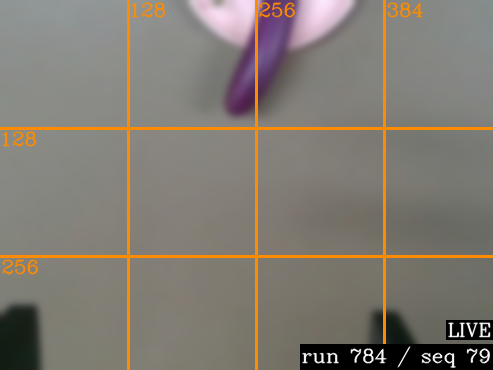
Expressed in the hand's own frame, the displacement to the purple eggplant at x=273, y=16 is 0.04m to the right, 0.14m up and 0.41m forward.
